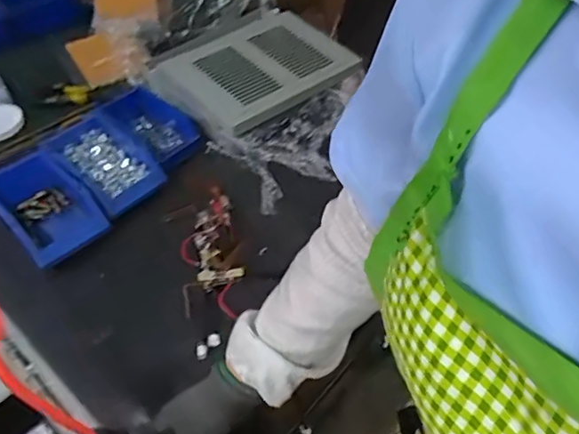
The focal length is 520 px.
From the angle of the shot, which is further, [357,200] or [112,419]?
[112,419]

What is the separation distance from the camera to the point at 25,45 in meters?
1.179

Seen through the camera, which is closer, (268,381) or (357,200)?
(357,200)

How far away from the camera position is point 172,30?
43.98 inches

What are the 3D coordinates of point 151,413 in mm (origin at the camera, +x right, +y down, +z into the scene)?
(-173, 248, 676)

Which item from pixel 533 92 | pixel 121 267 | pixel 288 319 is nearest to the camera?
pixel 533 92

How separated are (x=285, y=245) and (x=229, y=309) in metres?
0.143

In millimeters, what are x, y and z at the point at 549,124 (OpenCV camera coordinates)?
(97, -35, 187)

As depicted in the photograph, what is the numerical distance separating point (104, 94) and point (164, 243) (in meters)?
0.418

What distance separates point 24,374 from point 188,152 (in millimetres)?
439

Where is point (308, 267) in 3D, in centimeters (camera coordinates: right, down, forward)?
(1.8, 4.7, 48.8)

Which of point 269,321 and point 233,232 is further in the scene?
point 233,232

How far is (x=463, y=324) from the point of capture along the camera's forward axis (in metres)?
0.222

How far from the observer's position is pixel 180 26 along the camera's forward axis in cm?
114.1

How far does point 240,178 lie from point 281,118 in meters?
0.134

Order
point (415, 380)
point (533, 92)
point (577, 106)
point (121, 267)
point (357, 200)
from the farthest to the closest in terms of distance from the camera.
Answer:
point (121, 267), point (357, 200), point (415, 380), point (533, 92), point (577, 106)

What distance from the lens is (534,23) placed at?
0.661 ft

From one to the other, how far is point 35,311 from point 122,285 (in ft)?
0.369

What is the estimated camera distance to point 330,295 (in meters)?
0.468

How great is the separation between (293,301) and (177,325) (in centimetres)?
31.2

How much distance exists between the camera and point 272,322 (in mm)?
500

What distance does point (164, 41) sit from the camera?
1132 mm

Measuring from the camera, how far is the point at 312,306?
1.570ft
